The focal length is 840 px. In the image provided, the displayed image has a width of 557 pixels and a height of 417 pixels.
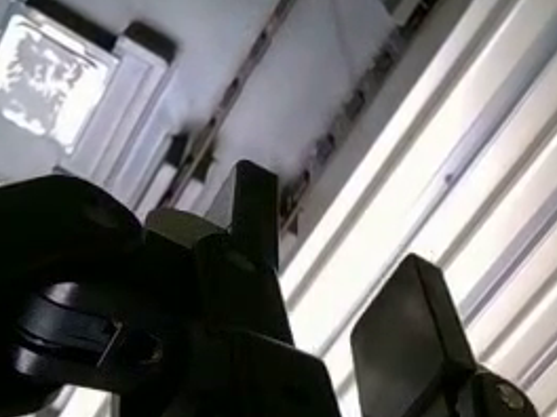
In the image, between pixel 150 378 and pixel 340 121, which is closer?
pixel 150 378

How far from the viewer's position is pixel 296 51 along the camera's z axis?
27.5cm

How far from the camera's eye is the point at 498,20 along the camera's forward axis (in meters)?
0.28

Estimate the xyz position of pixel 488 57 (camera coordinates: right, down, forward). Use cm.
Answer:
(7.0, -5.0, 28.1)

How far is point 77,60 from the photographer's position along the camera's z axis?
10.54 inches

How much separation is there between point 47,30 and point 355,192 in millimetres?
117

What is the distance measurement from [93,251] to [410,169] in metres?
0.21

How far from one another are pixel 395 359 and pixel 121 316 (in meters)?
0.05

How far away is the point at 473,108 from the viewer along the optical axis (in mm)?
288

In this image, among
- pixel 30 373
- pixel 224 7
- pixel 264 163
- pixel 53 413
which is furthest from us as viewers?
pixel 53 413

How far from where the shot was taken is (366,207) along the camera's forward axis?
304 mm

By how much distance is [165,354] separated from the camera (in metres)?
0.11

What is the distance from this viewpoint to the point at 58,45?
0.27m

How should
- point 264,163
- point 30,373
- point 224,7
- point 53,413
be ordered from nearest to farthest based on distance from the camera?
point 30,373 → point 224,7 → point 264,163 → point 53,413

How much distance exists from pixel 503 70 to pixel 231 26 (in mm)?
92

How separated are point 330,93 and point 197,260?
17.5 centimetres

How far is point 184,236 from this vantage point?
0.404ft

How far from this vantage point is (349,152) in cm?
29.0

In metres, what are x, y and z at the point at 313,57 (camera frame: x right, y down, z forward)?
(0.011, -0.048, 0.276)

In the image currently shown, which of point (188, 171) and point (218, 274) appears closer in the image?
point (218, 274)

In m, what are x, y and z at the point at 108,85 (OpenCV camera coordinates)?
(-0.054, -0.039, 0.273)

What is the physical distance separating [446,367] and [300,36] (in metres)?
0.17

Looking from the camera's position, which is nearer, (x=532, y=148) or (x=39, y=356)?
(x=39, y=356)
